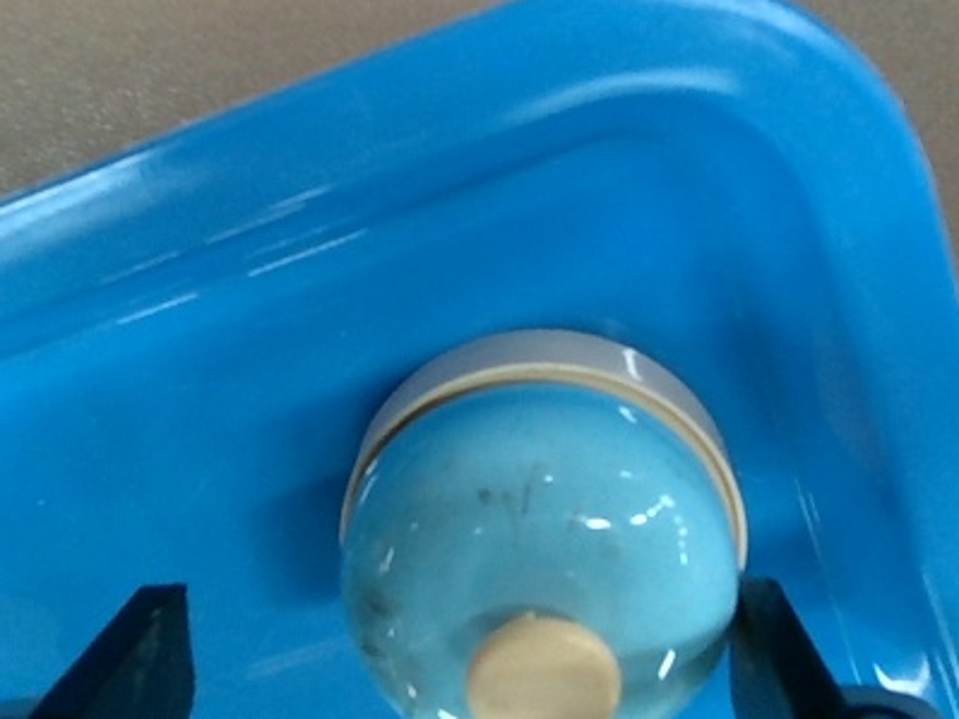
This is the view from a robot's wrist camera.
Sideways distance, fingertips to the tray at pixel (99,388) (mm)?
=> Just about 60 millimetres left.
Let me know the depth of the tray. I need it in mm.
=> Close to 156 millimetres.
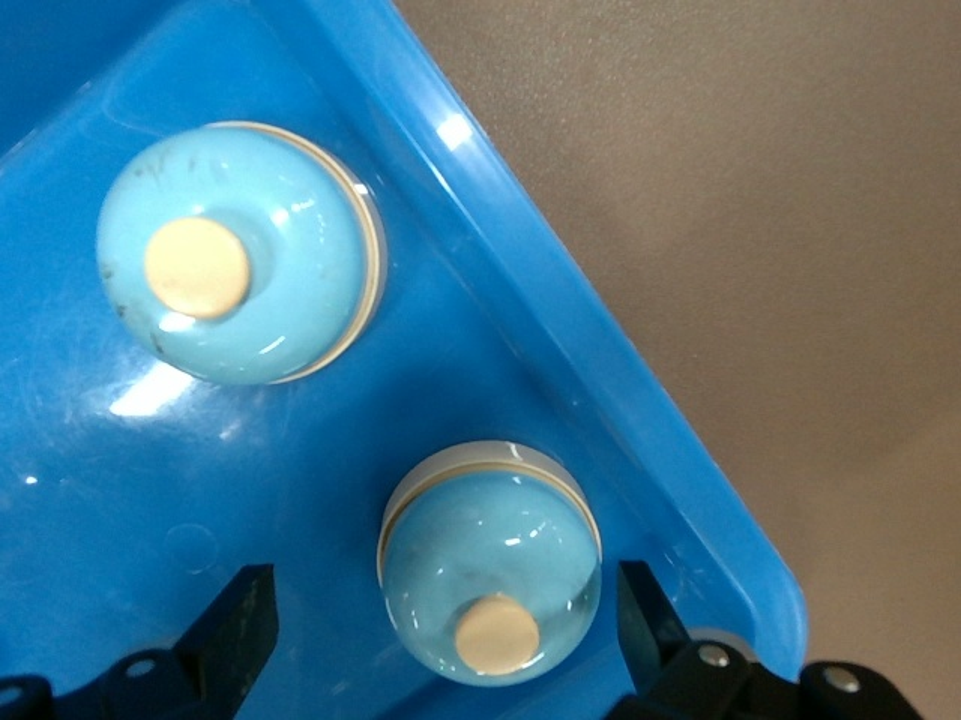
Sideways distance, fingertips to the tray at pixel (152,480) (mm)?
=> Just about 86 millimetres left.
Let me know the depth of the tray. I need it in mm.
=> Close to 169 millimetres.
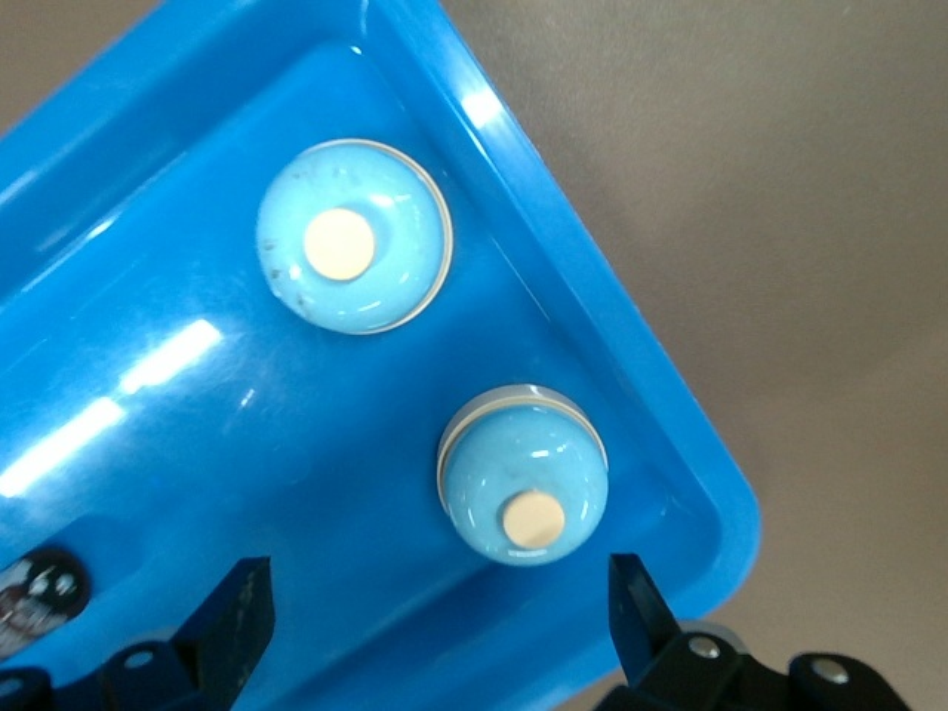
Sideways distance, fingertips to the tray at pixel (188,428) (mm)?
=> Just about 99 millimetres left.
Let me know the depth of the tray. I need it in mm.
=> Close to 219 millimetres.
